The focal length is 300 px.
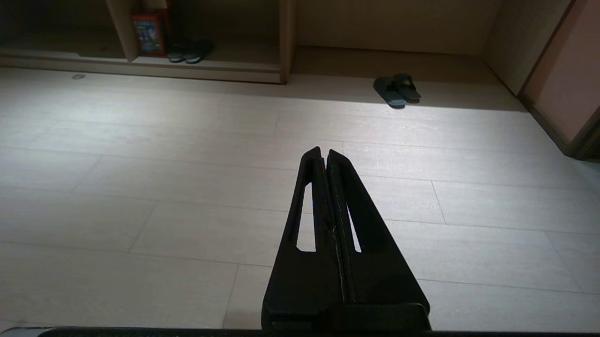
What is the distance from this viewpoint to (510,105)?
4.819 feet

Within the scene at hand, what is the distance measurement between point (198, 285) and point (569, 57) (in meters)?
1.626

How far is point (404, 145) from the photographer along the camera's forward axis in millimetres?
1227

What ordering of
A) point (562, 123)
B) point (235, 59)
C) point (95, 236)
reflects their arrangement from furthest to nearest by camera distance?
1. point (235, 59)
2. point (562, 123)
3. point (95, 236)

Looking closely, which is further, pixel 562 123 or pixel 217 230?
pixel 562 123

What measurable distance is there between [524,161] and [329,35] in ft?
4.237

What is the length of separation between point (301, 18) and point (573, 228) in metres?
1.671

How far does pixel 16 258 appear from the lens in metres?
0.815

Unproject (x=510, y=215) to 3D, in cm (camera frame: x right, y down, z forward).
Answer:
(68.0, 15.3, 96.8)

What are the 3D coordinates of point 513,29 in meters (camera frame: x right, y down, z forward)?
(1.115, -0.728, 1.559)

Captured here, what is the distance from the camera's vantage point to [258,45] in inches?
69.28

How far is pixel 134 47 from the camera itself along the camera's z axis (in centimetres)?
157.6

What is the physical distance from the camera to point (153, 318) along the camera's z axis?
70.4cm

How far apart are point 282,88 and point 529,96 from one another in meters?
1.203

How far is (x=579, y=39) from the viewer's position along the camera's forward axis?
1.190 meters

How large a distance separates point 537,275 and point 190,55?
1685mm

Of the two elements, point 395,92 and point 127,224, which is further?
point 395,92

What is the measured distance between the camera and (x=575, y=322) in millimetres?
723

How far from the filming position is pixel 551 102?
51.43 inches

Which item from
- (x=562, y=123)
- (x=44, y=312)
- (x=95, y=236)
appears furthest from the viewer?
(x=562, y=123)

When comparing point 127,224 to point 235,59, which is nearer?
point 127,224

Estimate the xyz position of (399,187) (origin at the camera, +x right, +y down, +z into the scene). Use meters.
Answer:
(0.344, 0.068, 1.051)

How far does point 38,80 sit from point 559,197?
2.362 m
